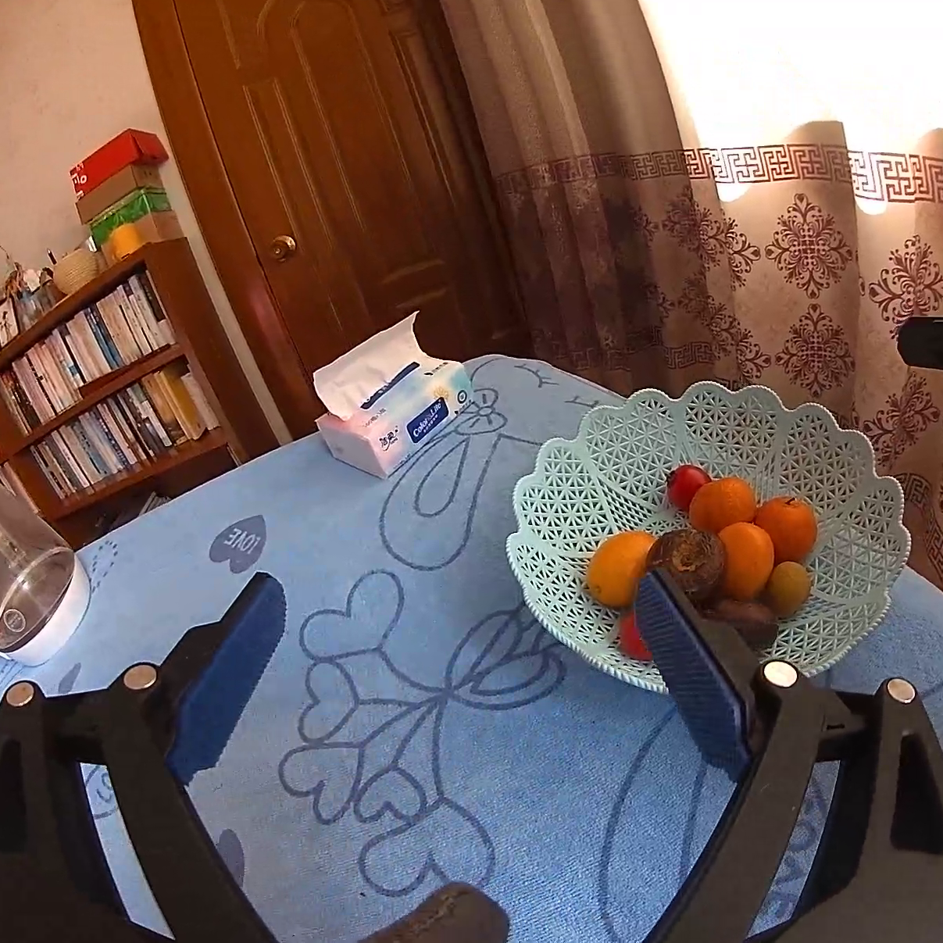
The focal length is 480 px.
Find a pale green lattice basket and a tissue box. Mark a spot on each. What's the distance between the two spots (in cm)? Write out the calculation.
Pale green lattice basket: pixel (848, 459), depth ≈ 21.2 cm
Tissue box: pixel (394, 428), depth ≈ 40.9 cm
Gap across the image ≈ 28.1 cm
Depth gap = 40.9 - 21.2 = 19.7 cm
Distance = √(gap across the image² + depth gap²) = √(28.1² + 19.7²) = 34.3 cm
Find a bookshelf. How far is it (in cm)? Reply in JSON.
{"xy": [98, 397], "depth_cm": 104.1}
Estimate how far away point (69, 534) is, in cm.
121.9
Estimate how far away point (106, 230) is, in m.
0.91
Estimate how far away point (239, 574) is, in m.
0.35
